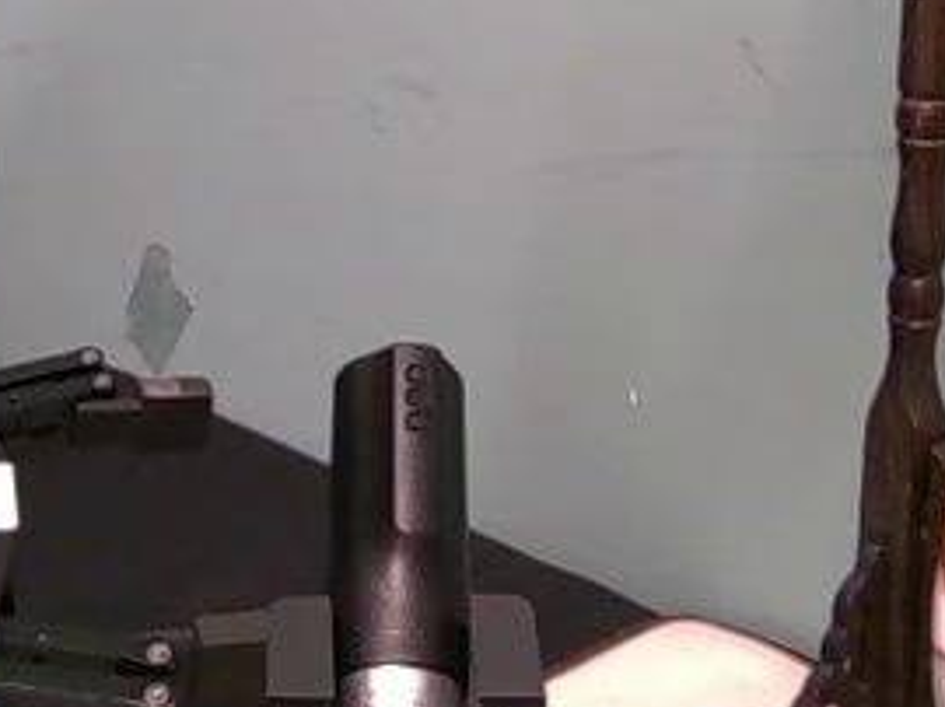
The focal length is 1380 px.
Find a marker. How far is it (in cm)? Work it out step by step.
Location: (397, 589)
Edge pixels: (334, 633), (467, 633)
Size in pixels = 467 - 334 = 133 px
True size: about 1.5 cm
Distance = focal length * true size / size in pixels = 1380 * 1.5 / 133 = 15.6 cm
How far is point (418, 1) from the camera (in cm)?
58.1
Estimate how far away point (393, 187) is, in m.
0.61
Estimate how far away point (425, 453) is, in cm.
16.9
